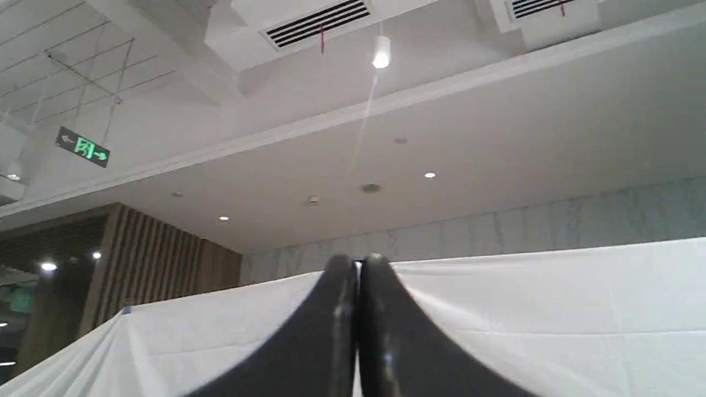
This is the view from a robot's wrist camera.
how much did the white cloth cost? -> can't tell from the photo
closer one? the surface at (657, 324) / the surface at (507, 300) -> Should be the surface at (657, 324).
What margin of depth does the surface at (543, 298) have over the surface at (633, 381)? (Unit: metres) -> by 0.18 meters
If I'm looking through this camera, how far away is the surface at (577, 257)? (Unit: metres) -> I'd say 1.33 meters.
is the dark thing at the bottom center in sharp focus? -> no, it's blurry
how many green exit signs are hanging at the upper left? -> there is one green exit sign.
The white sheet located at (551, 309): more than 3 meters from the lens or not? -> no
